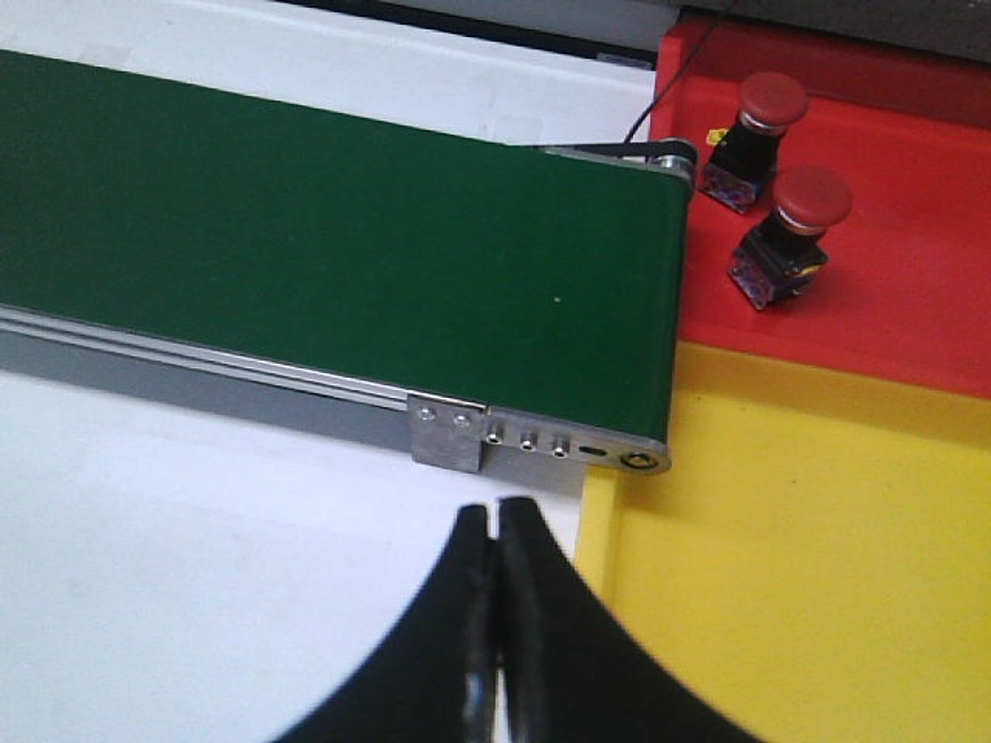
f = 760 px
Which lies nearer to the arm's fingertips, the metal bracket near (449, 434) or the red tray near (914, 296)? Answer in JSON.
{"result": "metal bracket"}
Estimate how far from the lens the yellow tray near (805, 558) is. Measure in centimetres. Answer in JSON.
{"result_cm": 36.2}
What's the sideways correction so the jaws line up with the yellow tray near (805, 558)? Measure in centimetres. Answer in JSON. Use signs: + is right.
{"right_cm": 14.4}
